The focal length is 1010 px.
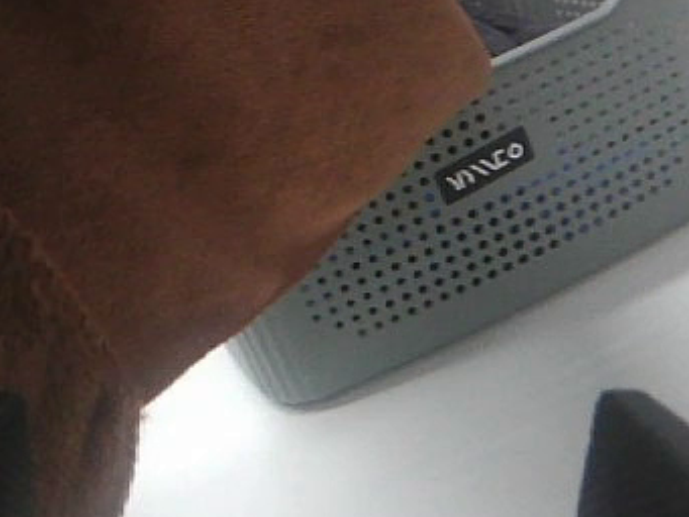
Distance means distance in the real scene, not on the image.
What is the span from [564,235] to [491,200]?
0.185 feet

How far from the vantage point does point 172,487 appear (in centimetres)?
56.5

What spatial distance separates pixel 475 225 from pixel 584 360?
0.300 ft

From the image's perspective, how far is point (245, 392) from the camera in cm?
62.4

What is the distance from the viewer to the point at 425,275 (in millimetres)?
550

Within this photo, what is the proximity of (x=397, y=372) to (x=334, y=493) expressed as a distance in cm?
9.0

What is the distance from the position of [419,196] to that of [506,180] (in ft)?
0.166

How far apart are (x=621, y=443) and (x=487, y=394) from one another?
444 millimetres

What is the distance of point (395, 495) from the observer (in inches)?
19.93

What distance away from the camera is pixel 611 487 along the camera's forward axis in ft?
0.372

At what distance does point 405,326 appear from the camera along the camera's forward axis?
55.9cm

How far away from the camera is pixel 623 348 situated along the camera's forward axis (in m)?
0.545

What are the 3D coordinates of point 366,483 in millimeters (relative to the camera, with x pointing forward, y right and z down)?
(519, 11, 113)

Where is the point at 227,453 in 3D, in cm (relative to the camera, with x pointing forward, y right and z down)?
(57.6, -6.6, 11.0)

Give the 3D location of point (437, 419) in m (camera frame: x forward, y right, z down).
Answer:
(0.544, 0.049, 0.085)

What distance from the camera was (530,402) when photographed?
0.531 metres

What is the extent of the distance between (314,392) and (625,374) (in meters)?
0.164

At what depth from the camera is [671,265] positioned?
59.1 cm
